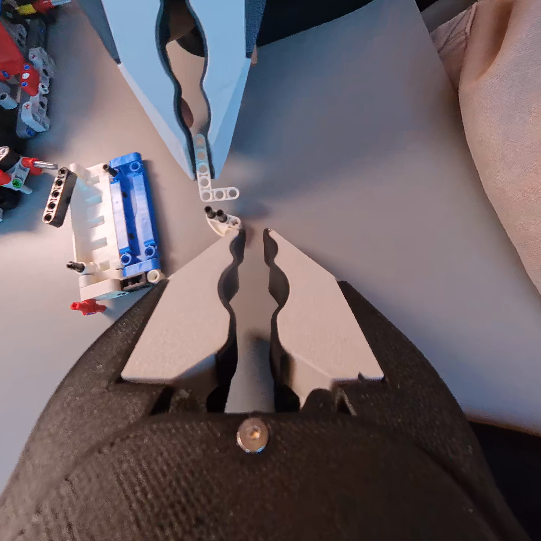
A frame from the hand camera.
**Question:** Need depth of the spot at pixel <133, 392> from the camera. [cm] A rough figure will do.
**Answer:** about 6 centimetres

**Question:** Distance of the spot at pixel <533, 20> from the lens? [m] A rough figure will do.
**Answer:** about 0.13 metres

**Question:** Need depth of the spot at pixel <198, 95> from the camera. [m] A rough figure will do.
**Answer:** about 0.19 metres

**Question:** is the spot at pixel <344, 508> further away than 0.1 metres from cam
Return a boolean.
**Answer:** false

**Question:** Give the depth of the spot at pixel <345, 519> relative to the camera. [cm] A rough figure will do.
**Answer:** about 4 centimetres

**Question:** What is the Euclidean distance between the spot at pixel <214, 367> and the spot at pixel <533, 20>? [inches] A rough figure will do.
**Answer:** about 9 inches

